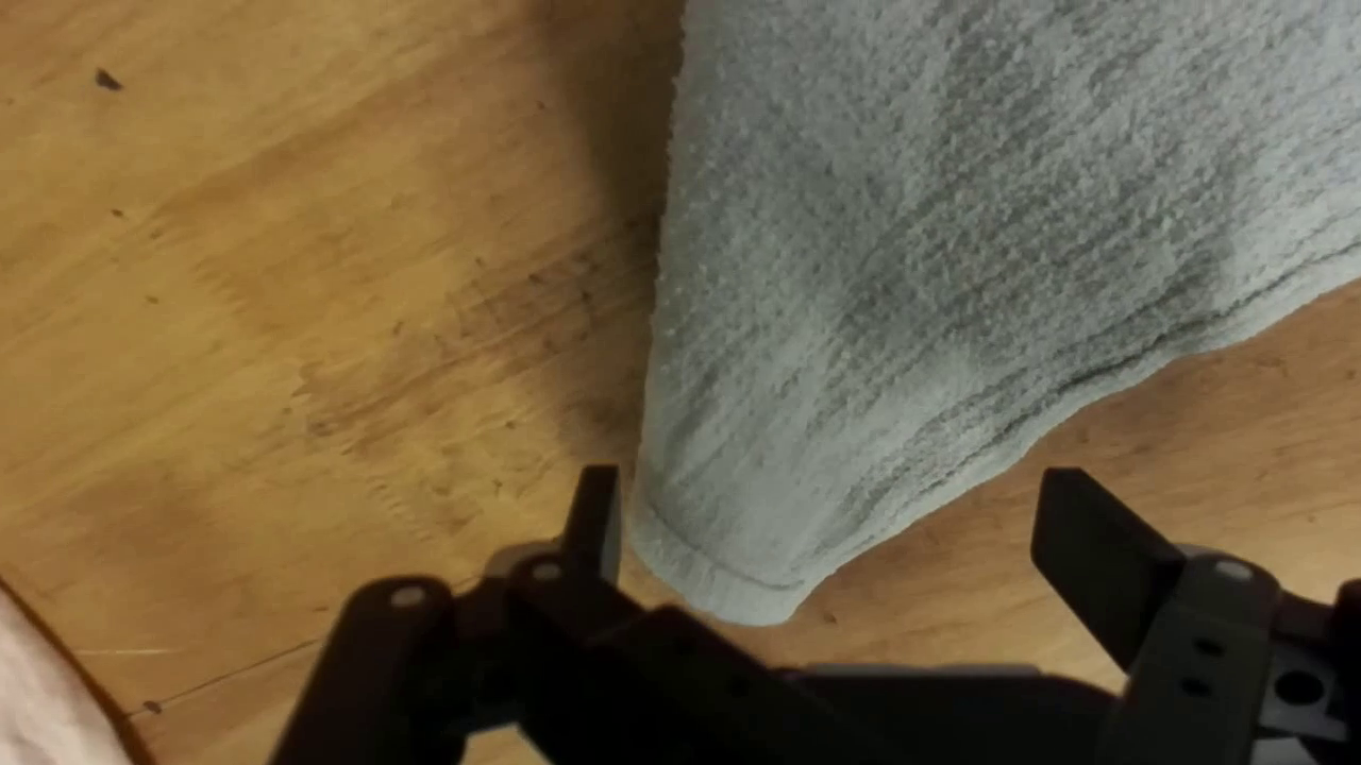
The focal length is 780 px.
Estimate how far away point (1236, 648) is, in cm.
9.2
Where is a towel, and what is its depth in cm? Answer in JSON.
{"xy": [1013, 198], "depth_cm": 15.5}
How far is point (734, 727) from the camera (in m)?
0.079
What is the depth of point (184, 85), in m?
0.153
